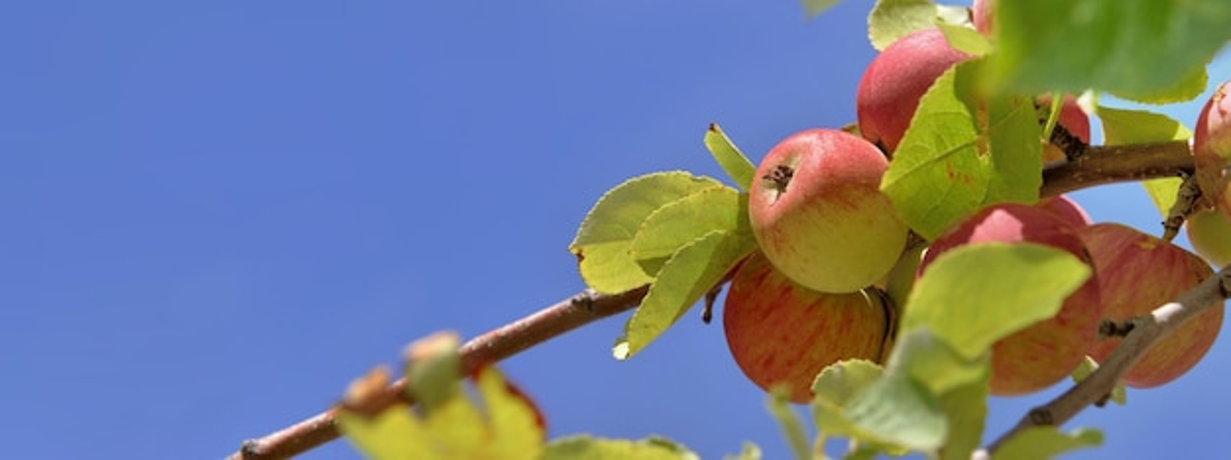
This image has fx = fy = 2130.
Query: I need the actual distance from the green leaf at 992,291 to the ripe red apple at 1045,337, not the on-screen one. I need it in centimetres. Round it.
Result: roughly 19cm
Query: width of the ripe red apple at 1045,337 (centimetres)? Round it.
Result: The ripe red apple at 1045,337: about 7cm.
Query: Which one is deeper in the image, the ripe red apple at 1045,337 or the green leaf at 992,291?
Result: That would be the ripe red apple.
